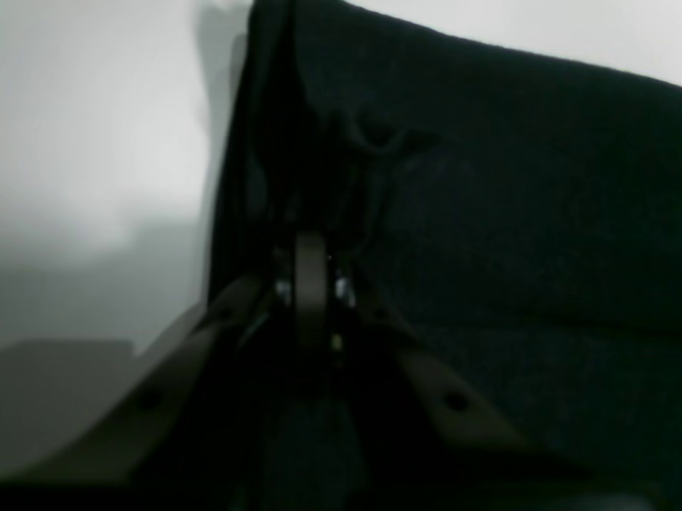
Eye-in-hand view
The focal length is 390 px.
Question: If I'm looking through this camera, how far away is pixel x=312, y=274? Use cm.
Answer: about 10.2 centimeters

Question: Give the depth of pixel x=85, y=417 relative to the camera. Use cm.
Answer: about 11.4 centimeters

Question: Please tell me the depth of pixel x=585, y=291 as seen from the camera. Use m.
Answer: about 0.143 meters

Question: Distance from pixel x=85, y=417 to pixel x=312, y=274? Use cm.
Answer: about 8.7 centimeters

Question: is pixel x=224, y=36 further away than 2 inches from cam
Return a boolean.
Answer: true

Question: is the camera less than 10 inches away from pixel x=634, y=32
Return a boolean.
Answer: true

